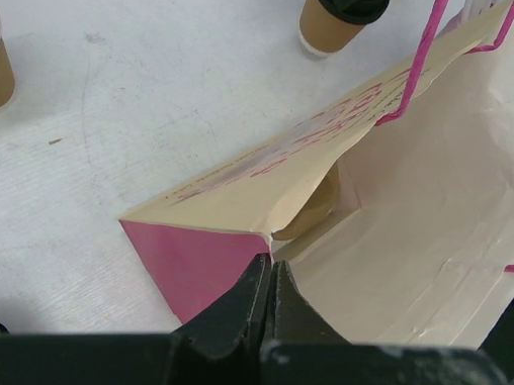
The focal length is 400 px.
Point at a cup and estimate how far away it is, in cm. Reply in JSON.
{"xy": [329, 24], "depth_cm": 43.1}
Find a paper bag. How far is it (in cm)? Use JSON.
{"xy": [450, 193], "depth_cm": 30.6}
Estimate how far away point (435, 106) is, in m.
0.288
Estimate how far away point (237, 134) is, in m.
0.459
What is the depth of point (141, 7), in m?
0.464
